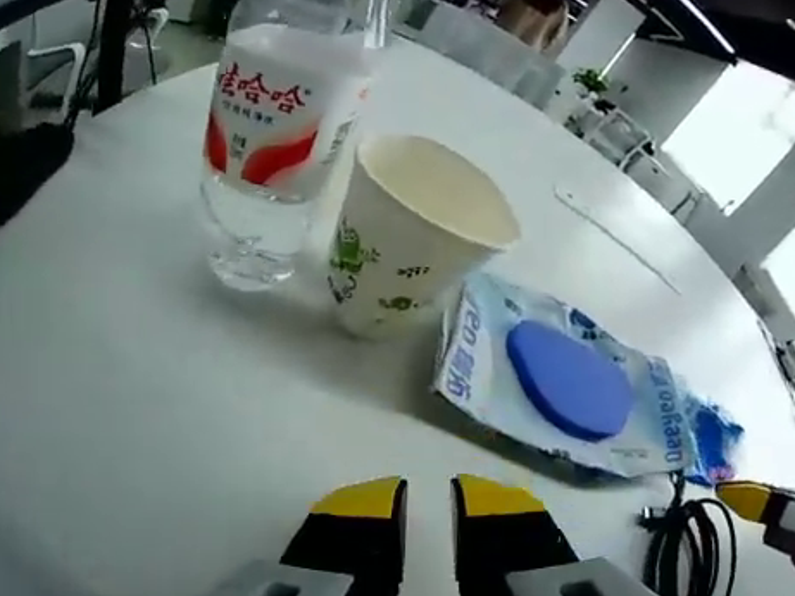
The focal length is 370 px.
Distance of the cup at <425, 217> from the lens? 11.3 cm
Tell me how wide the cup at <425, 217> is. 5.7 cm
